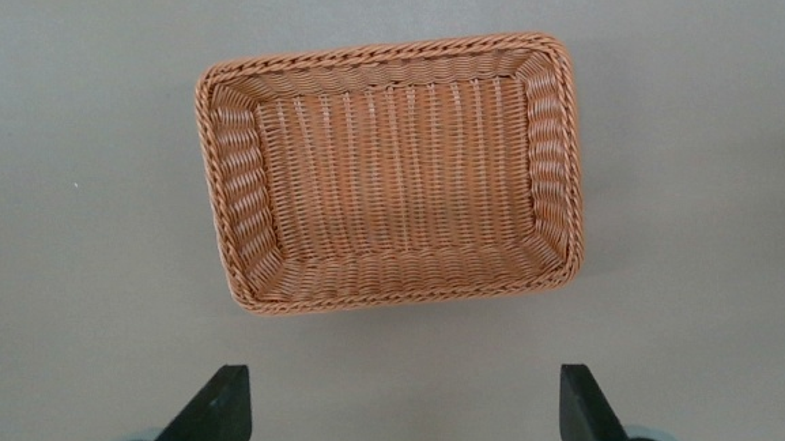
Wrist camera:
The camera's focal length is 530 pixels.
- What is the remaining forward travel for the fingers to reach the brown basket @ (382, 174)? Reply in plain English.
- 382 mm from the fingertips.
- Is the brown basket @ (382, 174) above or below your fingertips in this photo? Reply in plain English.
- The brown basket @ (382, 174) appears above the fingertips in the photo.
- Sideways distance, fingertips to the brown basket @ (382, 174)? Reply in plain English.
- That's 48 mm to the left.
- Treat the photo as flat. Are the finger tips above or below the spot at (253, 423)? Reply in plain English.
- The finger tips appear above the spot at (253, 423) in the photo.
